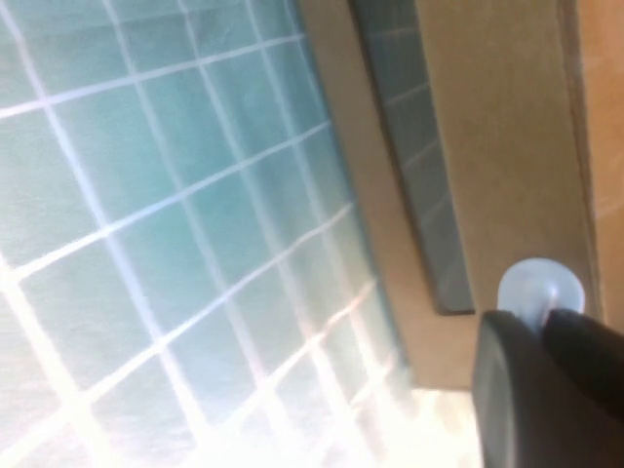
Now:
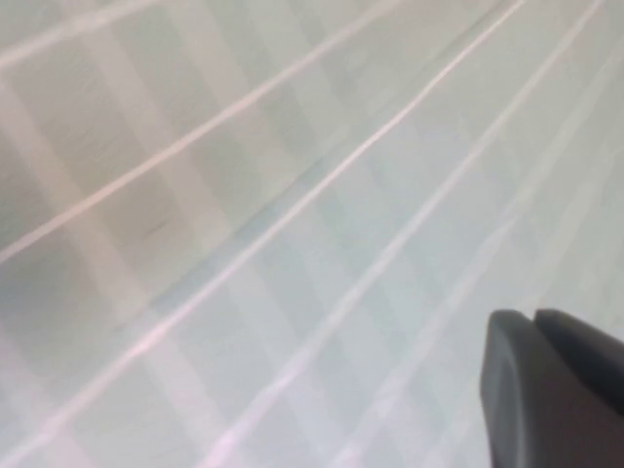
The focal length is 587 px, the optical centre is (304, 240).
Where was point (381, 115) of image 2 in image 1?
out of view
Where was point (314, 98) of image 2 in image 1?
out of view
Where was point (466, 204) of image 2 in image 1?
out of view
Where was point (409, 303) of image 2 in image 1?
out of view
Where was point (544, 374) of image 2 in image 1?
on the gripper
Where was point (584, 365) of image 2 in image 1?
on the gripper
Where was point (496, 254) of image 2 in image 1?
out of view
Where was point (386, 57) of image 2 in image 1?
out of view
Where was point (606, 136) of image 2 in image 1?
out of view
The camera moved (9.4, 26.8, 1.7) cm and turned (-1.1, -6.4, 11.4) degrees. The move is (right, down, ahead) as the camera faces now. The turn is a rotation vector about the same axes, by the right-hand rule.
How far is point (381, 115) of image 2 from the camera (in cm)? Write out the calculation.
Same point in image 1: out of view, so can't triangulate
Depth ≈ 30.1 cm
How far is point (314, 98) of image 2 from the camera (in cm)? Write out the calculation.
Same point in image 1: out of view, so can't triangulate
Depth ≈ 27.0 cm
